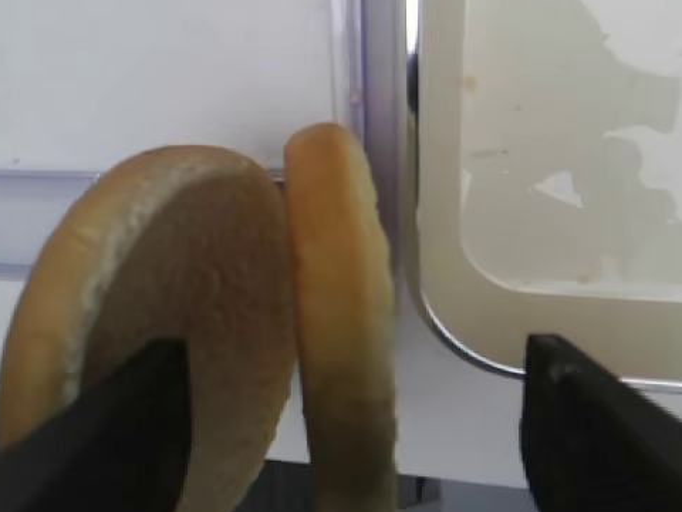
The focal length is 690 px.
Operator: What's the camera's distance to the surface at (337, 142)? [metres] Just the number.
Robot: 0.133
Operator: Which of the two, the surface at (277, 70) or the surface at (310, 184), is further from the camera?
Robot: surface at (277, 70)
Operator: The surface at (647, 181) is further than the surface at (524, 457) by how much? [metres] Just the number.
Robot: 0.050
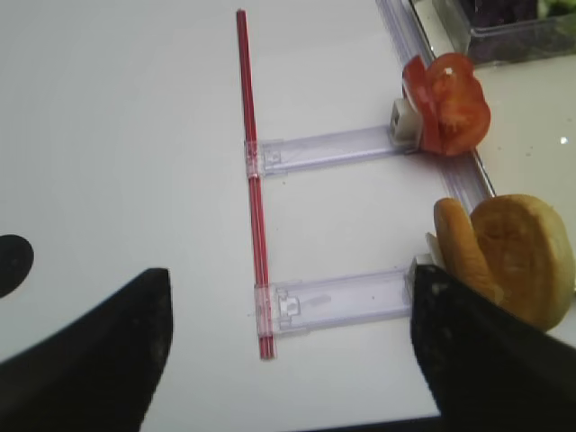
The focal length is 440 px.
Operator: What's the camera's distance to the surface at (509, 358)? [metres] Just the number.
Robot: 0.072
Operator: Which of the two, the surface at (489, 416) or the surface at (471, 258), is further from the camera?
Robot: surface at (471, 258)
